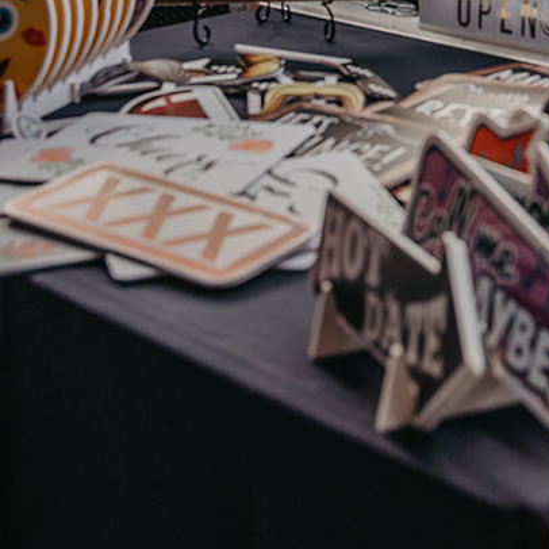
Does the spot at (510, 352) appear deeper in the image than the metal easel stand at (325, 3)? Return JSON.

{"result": false}

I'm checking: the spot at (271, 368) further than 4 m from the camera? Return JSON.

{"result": false}

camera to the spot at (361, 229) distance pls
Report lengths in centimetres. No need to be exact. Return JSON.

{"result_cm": 147}

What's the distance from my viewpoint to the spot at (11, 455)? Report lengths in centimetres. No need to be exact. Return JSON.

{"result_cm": 169}

